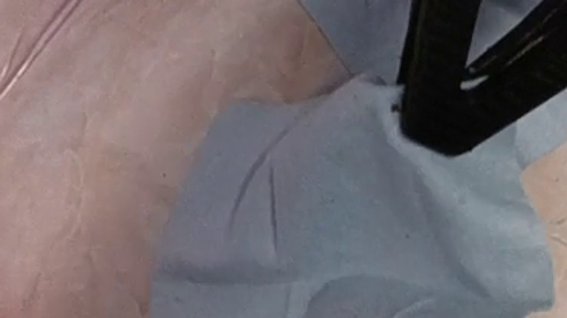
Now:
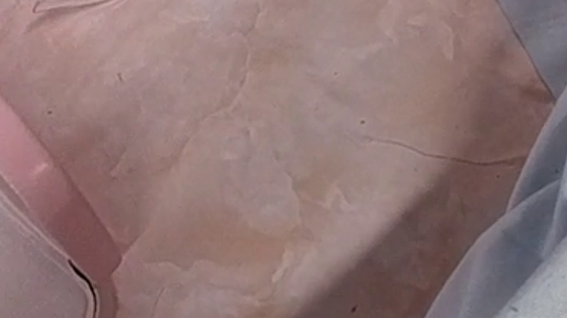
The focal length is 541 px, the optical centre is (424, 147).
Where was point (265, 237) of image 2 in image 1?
out of view
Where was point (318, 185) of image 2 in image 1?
[163, 305]
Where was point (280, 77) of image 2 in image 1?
[112, 190]
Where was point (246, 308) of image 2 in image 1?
out of view
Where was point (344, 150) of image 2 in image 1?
[182, 261]
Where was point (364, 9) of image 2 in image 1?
[187, 93]
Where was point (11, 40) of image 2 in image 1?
out of view
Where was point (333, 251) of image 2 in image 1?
out of view
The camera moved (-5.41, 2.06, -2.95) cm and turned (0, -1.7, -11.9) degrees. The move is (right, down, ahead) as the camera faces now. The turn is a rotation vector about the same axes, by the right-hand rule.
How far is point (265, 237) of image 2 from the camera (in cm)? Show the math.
Match in image 1: out of view, so can't triangulate
Depth by eye ≈ 18.6 cm
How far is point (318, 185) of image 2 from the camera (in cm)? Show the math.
Match in image 1: (163, 305)
Lens distortion: too large to triangulate
Depth by eye ≈ 19.6 cm
